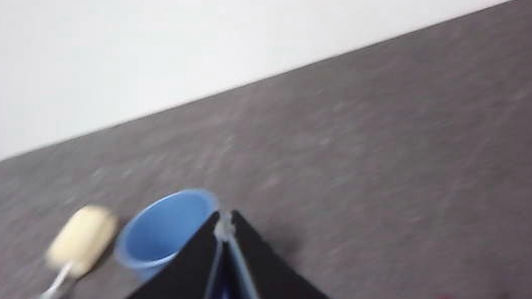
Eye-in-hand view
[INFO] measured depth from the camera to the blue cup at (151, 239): 38.1 cm
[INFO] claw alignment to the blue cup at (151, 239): 6.1 cm left, 14.7 cm down
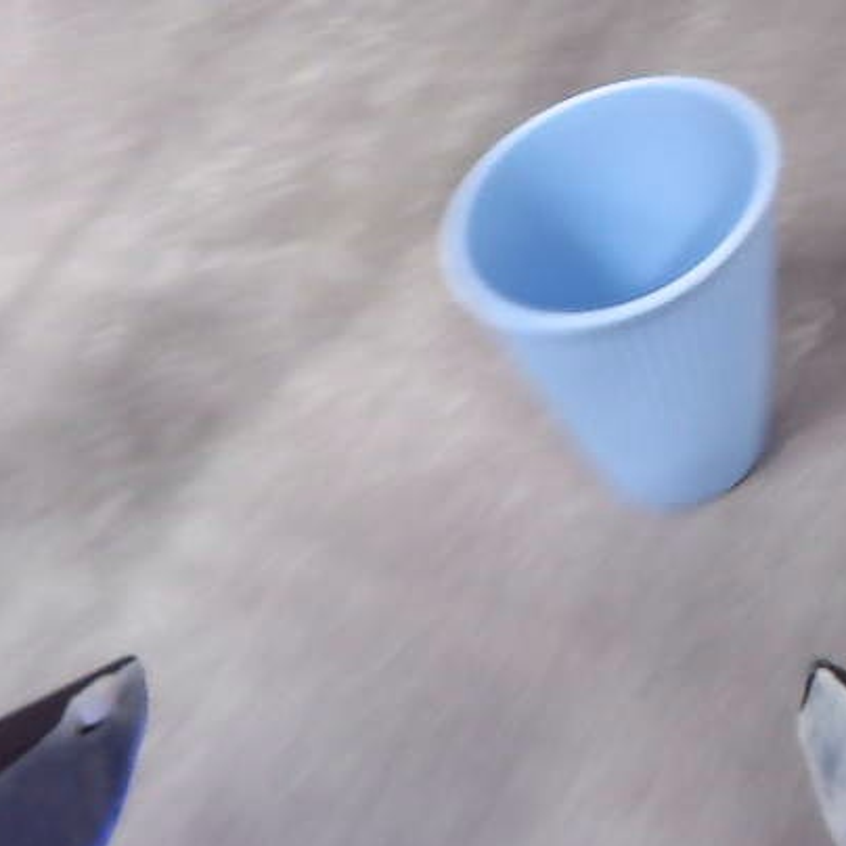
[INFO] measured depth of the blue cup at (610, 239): 28.5 cm
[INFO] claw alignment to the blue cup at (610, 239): 4.0 cm right, 4.3 cm up
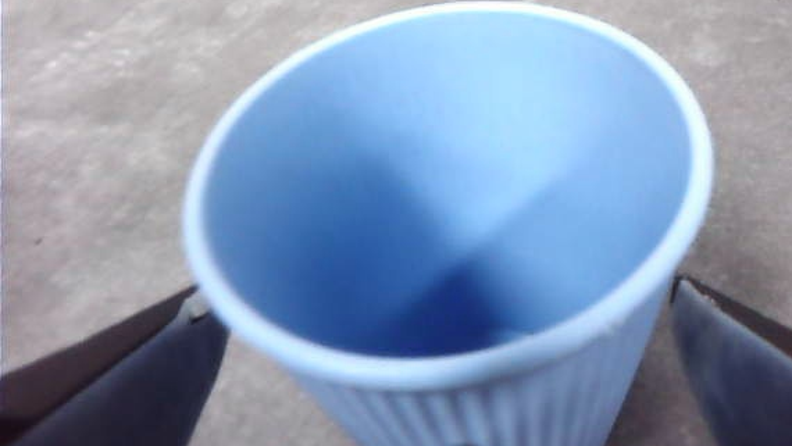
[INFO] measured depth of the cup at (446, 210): 15.6 cm
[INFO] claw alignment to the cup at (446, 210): 0.2 cm left, 0.6 cm up
